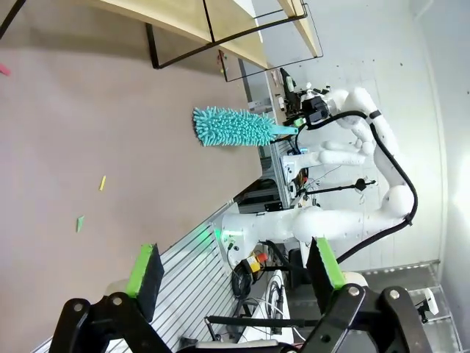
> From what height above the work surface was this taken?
It's 14.9 inches up.
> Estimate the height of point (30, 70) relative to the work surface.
Its height is 0.0 inches.
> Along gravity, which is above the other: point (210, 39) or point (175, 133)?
It's point (210, 39).
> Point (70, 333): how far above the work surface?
Its height is 11.4 inches.
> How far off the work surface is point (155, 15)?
It's 6.2 inches up.
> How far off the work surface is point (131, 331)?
It's 12.1 inches up.
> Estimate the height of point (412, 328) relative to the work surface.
Its height is 15.7 inches.
